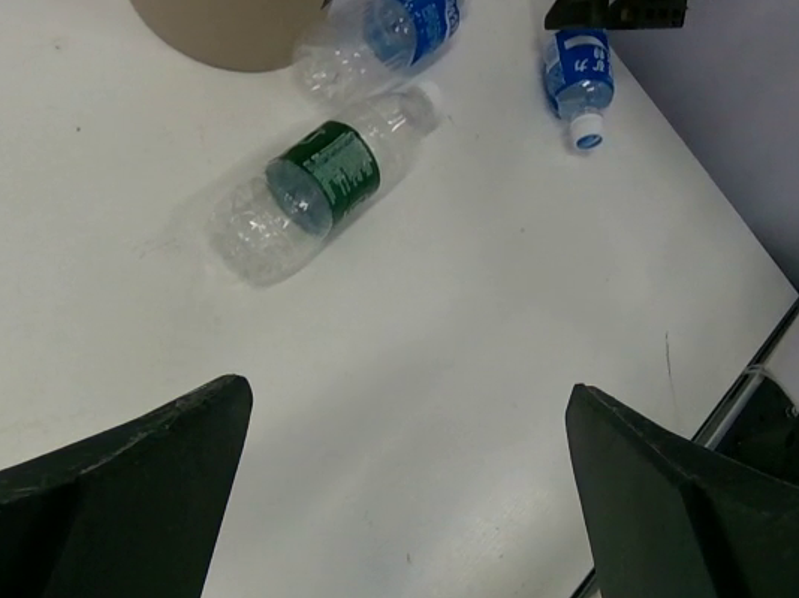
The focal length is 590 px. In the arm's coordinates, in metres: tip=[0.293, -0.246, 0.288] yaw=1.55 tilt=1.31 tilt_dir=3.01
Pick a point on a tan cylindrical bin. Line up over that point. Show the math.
Tan cylindrical bin: at (235, 17)
Where the gripper would land: (255, 504)
Error right in the picture ≈ -0.065 m
Error up in the picture ≈ 0.324 m
Picture right, in the arm's axes = (cos(yaw), sin(yaw)) = (cos(1.55), sin(1.55)) = (0.021, 1.000)
Picture up, in the arm's axes = (-sin(yaw), cos(yaw)) = (-1.000, 0.021)
Move = error right × picture right + error up × picture up = -0.065 × (0.021, 1.000) + 0.324 × (-1.000, 0.021) = (-0.325, -0.058) m
Target = tip + move = (0.293, -0.246) + (-0.325, -0.058) = (-0.032, -0.304) m
Distance to move = √((-0.325)² + (-0.058)²) = 0.330 m
Lined up before the move (within 0.02 m)? 0.330 ≥ 0.02, so no
